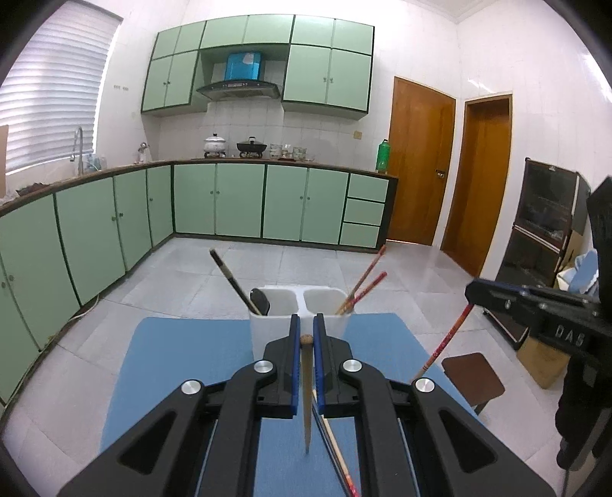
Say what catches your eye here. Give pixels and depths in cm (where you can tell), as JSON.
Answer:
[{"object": "dark-tipped wooden chopstick", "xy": [233, 281]}, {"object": "blue mat", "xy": [184, 363], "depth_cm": 32.5}, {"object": "white two-compartment utensil holder", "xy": [298, 306], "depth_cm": 32.3}, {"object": "plain wooden chopstick", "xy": [306, 398]}, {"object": "black spoon", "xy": [261, 300], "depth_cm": 34.1}]

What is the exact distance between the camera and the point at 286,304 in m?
0.352

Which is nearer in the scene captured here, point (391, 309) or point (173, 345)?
point (173, 345)

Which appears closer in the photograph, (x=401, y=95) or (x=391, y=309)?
(x=391, y=309)

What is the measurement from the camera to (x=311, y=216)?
82.31 inches

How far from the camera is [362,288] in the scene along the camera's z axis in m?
1.625

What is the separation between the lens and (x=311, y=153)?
2330mm

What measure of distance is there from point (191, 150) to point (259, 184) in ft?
3.631

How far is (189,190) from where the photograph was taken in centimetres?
195.4

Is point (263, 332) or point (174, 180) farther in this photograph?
point (174, 180)

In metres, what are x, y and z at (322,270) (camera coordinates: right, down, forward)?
(0.128, 0.079, 1.825)

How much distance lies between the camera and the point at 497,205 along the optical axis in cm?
180.0

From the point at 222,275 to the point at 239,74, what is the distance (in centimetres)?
191.7

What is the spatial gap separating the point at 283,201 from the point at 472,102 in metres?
2.566

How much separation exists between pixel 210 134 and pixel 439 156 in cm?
268.5

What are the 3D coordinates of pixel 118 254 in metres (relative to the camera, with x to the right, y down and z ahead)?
(-1.271, -0.040, 1.218)

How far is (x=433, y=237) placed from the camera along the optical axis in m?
2.771

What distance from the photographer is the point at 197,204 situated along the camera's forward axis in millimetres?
2019
